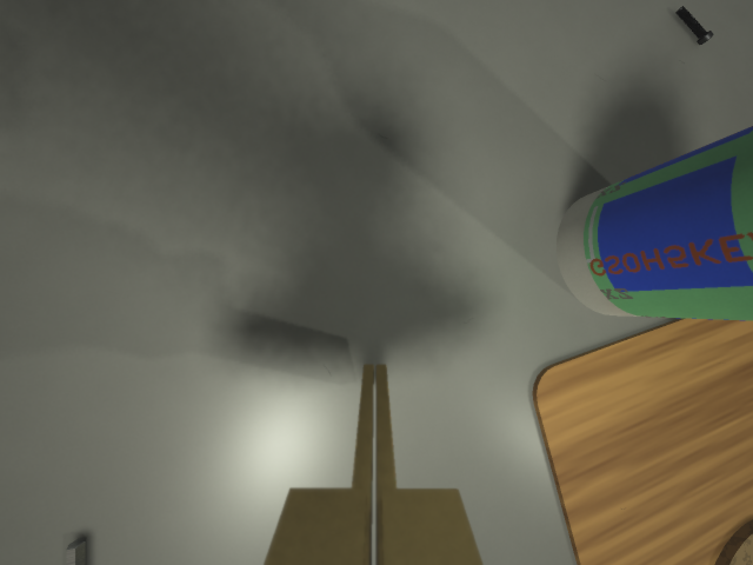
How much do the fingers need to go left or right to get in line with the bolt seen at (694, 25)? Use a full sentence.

The left-right offset of the bolt seen at (694, 25) with respect to the end effector is 19.5 cm right.

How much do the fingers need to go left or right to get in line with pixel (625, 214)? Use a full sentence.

The left-right offset of pixel (625, 214) with respect to the end effector is 9.9 cm right.

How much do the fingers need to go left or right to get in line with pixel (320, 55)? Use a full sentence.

The left-right offset of pixel (320, 55) with respect to the end effector is 2.5 cm left.

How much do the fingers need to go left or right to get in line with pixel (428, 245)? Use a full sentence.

The left-right offset of pixel (428, 245) with respect to the end effector is 2.5 cm right.

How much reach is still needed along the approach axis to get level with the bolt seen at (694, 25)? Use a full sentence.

The bolt seen at (694, 25) lies ahead of the gripper tips, along the gripper axis, by 9.2 cm.

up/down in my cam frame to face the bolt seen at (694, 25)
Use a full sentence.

From the wrist cam's viewpoint, getting the tool on the bolt seen at (694, 25) means going up.

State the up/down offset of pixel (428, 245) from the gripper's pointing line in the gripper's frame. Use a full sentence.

In the eye-in-hand camera, the up/down gap between the gripper's aim and pixel (428, 245) is 5.2 cm up.

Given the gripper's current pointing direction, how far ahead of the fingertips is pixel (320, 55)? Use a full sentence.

Projected onto the approach axis, the distance from the fingertips to pixel (320, 55) comes to 4.1 cm.

